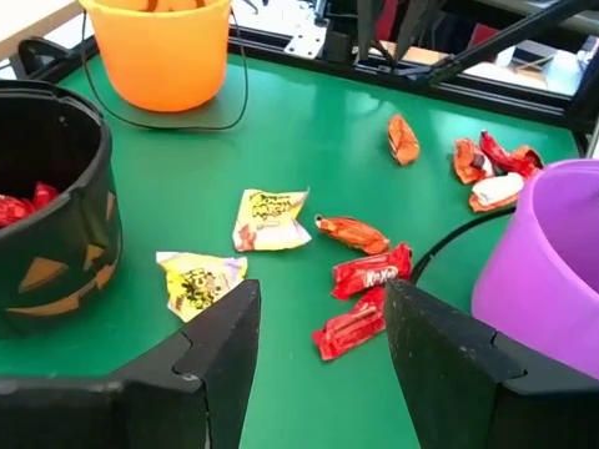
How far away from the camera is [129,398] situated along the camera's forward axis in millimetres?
36

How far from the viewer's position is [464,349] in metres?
0.068

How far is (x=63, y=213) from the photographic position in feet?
0.729

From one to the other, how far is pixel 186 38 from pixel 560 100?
1.814 ft

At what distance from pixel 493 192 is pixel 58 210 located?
1.419ft

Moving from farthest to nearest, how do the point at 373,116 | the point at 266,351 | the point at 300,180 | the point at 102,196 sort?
the point at 373,116
the point at 300,180
the point at 266,351
the point at 102,196

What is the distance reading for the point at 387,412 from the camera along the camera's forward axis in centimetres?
30.0

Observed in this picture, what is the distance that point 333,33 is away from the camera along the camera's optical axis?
60.3cm

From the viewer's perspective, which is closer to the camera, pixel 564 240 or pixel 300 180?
pixel 564 240

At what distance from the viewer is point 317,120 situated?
54.6 centimetres

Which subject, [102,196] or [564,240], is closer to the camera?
[102,196]

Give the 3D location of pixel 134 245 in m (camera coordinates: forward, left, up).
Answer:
(0.369, 0.156, -0.019)

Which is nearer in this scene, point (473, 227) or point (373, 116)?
point (473, 227)

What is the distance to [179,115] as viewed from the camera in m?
0.513

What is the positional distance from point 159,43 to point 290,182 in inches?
8.14

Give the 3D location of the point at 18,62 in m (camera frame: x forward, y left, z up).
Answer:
(0.570, 0.419, 0.241)

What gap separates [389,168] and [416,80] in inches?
7.96

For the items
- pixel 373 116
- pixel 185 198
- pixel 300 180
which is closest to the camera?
pixel 185 198

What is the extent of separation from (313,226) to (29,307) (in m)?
0.257

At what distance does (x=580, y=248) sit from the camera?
0.361 m

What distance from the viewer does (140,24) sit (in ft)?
1.328

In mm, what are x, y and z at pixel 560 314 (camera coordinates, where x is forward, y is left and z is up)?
(248, -154, -54)

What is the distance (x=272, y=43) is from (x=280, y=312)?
503 millimetres
